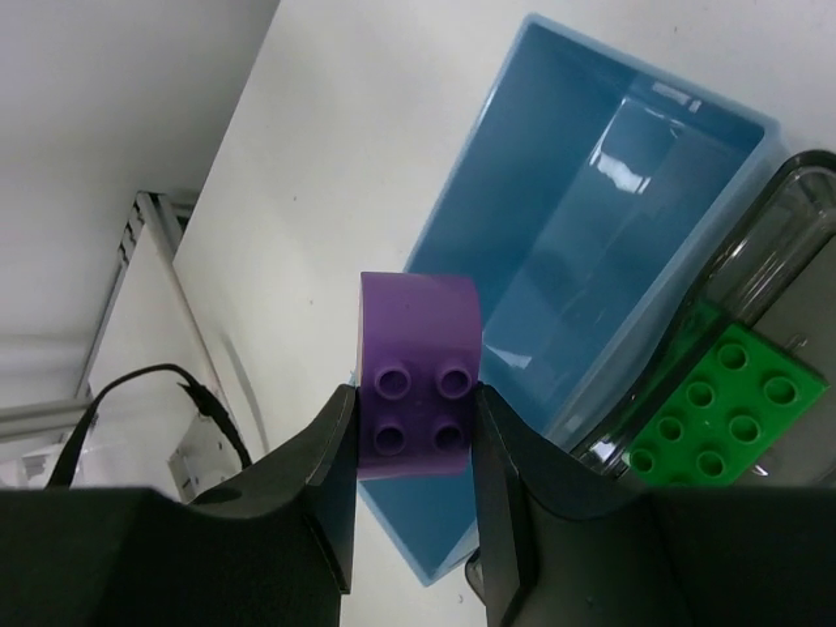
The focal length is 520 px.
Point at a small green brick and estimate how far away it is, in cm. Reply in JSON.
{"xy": [741, 397], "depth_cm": 16.2}
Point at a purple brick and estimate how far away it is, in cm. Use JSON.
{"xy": [419, 349], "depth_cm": 13.2}
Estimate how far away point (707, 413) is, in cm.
16.9
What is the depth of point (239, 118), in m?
0.382
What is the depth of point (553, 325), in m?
0.217
